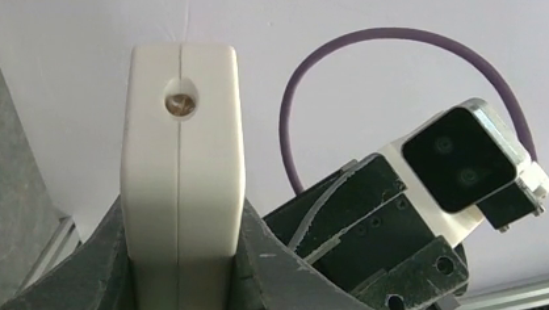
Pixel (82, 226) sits 0.836 meters from the camera.
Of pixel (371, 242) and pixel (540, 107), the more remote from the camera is pixel (540, 107).
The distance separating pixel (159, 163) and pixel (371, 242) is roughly 0.179 meters.
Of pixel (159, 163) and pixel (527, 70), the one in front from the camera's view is pixel (159, 163).
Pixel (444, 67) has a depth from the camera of 0.811 meters.
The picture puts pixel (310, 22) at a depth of 0.778 meters.
